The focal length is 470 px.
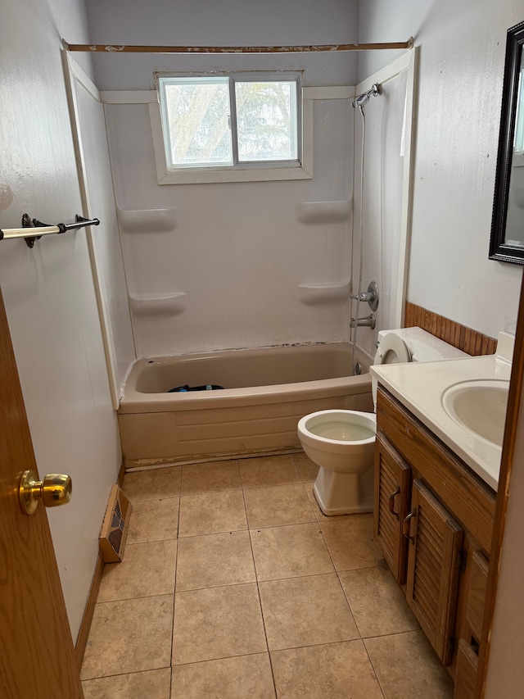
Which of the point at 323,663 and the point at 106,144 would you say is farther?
the point at 106,144

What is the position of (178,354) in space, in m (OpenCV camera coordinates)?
(-0.59, 0.03, 3.35)

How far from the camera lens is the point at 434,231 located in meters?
2.08

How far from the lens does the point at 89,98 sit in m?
2.50

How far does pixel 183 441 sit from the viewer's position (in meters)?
2.66

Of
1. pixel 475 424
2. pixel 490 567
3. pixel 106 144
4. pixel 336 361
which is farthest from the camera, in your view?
pixel 336 361

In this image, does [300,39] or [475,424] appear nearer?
[475,424]

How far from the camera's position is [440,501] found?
1292mm

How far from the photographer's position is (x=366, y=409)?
8.92ft

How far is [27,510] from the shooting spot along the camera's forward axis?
0.70 meters

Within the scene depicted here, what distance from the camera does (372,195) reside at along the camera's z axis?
2.85 meters

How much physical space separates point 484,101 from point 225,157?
1778 mm

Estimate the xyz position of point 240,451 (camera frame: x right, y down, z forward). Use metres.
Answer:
(-0.13, 0.59, 2.73)

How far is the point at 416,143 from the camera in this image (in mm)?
2174

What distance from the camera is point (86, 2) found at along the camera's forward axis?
2596 mm

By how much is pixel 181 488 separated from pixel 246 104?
2.37m

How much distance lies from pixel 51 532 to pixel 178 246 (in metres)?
2.14

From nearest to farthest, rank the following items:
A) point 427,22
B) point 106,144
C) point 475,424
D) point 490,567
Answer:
point 490,567 → point 475,424 → point 427,22 → point 106,144

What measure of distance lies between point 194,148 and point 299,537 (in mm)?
2401

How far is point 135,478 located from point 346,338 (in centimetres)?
177

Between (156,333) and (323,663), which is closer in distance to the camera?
(323,663)

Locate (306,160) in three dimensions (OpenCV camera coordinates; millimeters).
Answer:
(290, -1227, 3051)

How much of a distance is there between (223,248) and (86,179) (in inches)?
46.8
